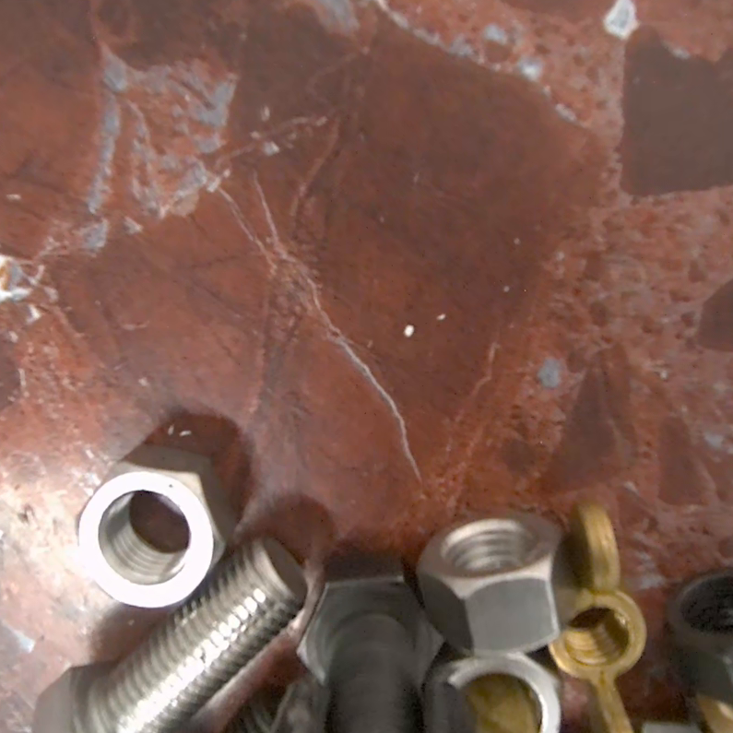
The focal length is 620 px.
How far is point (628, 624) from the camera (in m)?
0.11
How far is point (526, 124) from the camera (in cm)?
11.0
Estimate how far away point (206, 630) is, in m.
0.11
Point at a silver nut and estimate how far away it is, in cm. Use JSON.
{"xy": [495, 573], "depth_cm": 9.8}
